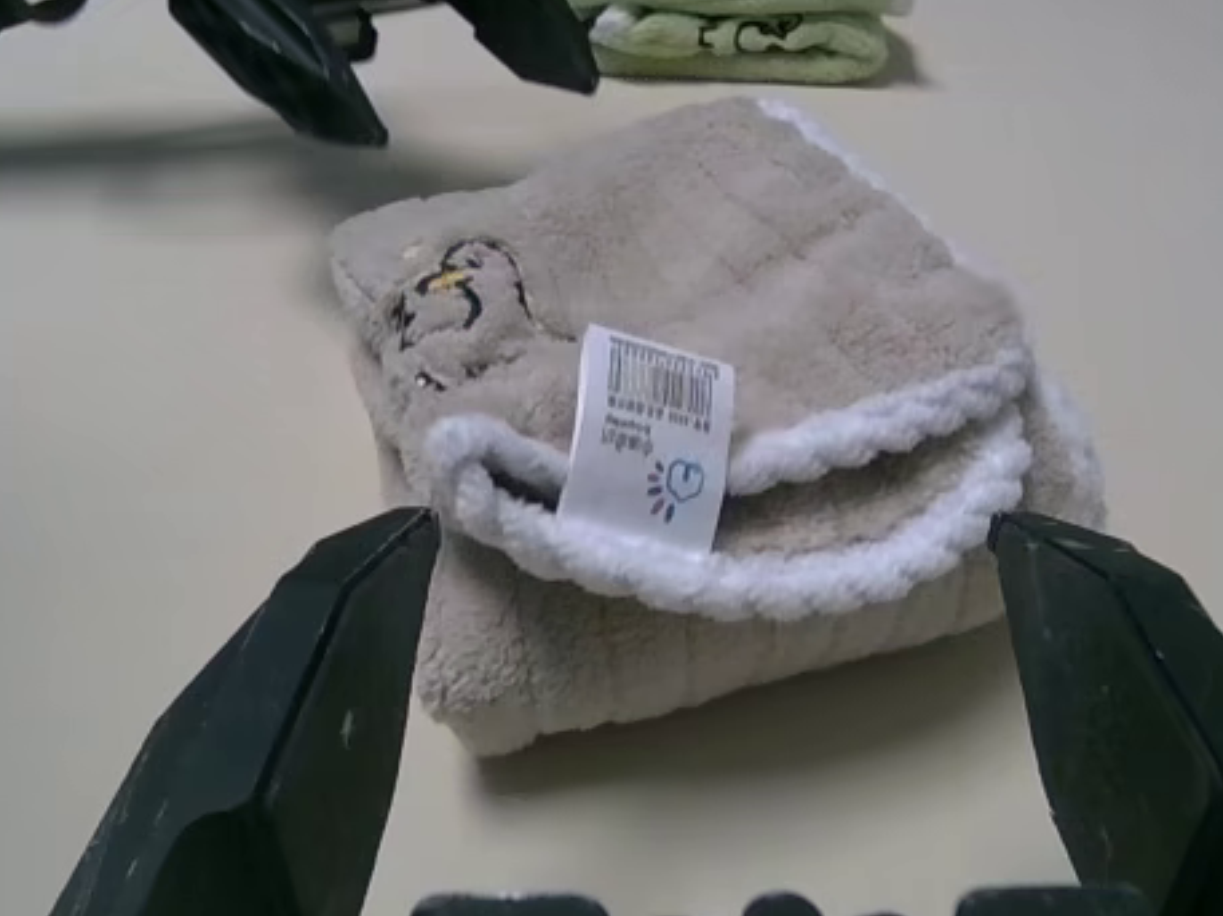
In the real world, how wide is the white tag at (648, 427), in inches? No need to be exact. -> It measures about 1 inch.
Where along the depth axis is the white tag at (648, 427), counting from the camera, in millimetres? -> I'd say 159 millimetres.
